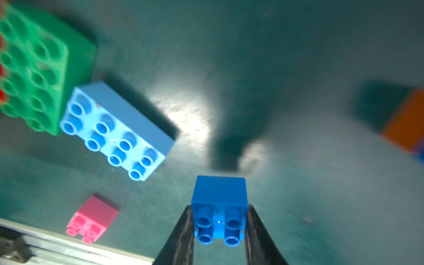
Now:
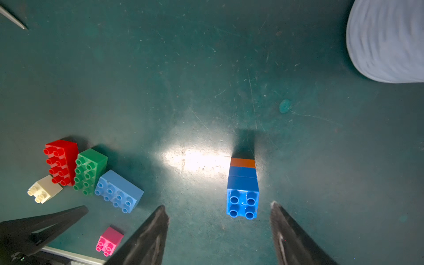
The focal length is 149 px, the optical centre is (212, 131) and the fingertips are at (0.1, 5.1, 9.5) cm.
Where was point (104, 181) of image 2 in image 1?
[88, 102]
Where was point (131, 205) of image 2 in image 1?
[152, 166]
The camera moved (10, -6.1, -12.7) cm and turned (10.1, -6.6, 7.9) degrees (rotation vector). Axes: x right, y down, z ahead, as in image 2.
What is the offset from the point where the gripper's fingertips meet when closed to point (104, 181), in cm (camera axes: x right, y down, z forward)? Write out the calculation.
Match in image 1: (88, 102)
Lens distortion: small, but non-square pixels can throw off triangulation
Depth by eye: about 22.7 cm
Right of the camera: about -16.6 cm
Down from the camera: about 7.2 cm
Offset = (right, down, depth) - fingertips = (-16.6, 7.2, 22.7) - (0.1, 5.1, 9.5) = (-16.7, 2.1, 13.2) cm
Would the fingertips close on that exact spot? no
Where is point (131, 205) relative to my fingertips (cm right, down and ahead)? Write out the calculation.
Match in image 1: (152, 166)
Lens distortion: small
Corrected for the turn = (152, 166) rotated by (-10.1, 6.6, -7.9) degrees = (175, 200)
Parallax in x = 175 - 131 = 44 px
Pixels from centre = 175 - 212 = -37 px
Depth = (focal length * move right - pixels from centre * move ahead) / parallax = (149 * 10 - (-37) * (-12.7)) / 44 = (1490 - 469.9) / 44 = 1020.1 / 44 = 23.2 cm
Right of the camera: about -12.7 cm
Down from the camera: about 10.9 cm
Offset = (right, down, depth) - fingertips = (-12.7, 10.9, 23.2) - (0.1, 5.1, 9.5) = (-12.8, 5.8, 13.7) cm
Would the fingertips close on that exact spot? no
